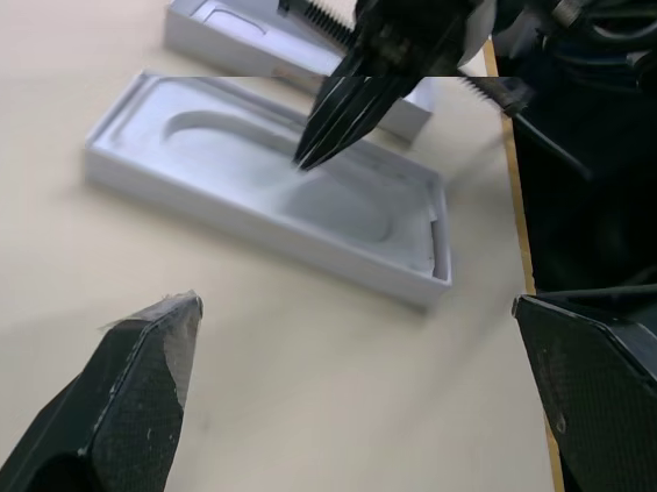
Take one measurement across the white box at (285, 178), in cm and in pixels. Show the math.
Actual size: about 18.0 cm
Edges: (109, 111), (448, 241)
Size in the image = sqrt((448 - 109)^2 + (241 - 111)^2) = 363 px
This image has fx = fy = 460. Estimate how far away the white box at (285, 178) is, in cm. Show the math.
Distance from the camera = focal length * actual size / size in the image = 460 * 18.0 / 363 = 22.8 cm
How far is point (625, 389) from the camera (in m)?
0.07
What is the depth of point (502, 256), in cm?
26.5
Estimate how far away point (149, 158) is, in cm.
20.7
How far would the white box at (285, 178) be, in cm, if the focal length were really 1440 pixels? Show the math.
Distance from the camera = focal length * actual size / size in the image = 1440 * 18.0 / 363 = 71.4 cm
